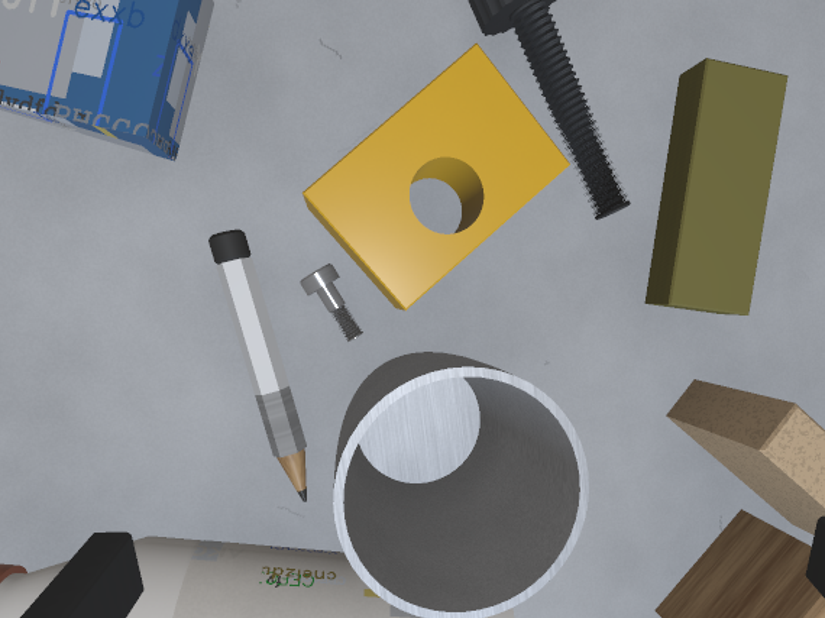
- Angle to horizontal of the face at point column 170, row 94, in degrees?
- 90°
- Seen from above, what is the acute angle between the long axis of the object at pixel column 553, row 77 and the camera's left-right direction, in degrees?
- 64°
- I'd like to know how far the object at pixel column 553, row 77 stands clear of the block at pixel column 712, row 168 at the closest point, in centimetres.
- 1.8 cm
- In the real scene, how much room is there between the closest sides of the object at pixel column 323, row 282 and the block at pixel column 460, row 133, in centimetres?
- 0.6 cm
